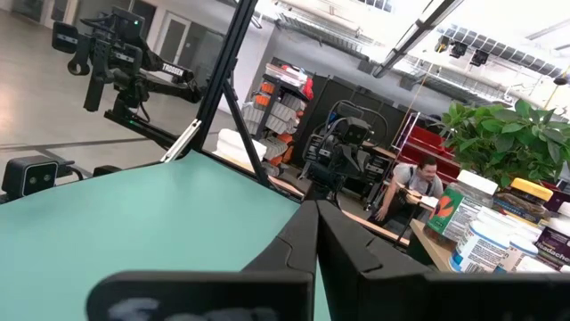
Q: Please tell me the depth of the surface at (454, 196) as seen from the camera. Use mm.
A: Approximately 418 millimeters.
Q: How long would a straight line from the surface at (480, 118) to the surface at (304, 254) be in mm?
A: Approximately 636 millimeters.
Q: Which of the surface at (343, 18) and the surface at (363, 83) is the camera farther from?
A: The surface at (363, 83).
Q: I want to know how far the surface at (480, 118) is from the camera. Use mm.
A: Approximately 564 millimeters.
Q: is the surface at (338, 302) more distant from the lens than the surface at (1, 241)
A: No.
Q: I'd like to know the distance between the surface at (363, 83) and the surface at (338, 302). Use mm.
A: Approximately 5085 millimeters.
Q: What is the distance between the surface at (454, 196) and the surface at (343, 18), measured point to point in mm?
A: Approximately 4335 millimeters.
